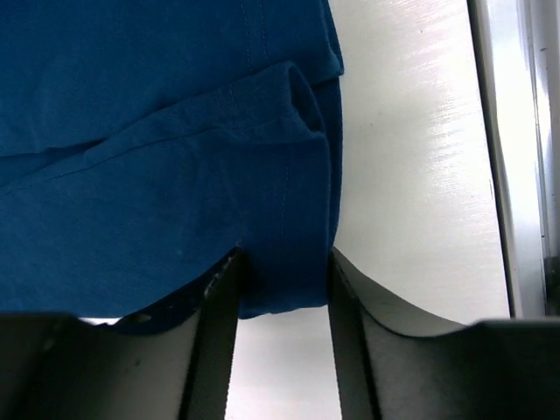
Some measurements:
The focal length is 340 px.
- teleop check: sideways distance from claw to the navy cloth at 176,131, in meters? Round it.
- Approximately 0.04 meters left.
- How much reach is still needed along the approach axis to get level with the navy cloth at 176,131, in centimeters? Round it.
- About 3 centimeters.
